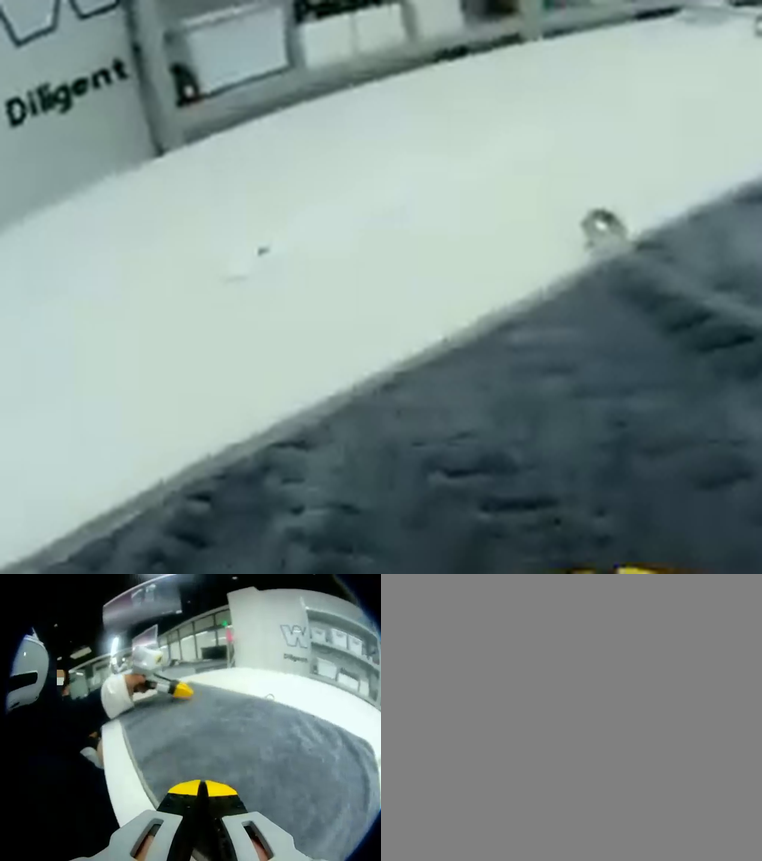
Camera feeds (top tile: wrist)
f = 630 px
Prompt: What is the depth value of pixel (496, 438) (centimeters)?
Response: 19.7 centimeters.

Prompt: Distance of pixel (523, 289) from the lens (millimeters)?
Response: 281 millimeters.

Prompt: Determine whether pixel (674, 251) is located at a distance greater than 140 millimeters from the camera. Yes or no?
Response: Yes.

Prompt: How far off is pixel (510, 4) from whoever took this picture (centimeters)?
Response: 299.7 centimeters.

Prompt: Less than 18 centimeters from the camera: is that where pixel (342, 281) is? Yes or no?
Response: No.

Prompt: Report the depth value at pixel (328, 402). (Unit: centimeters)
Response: 24.3 centimeters.

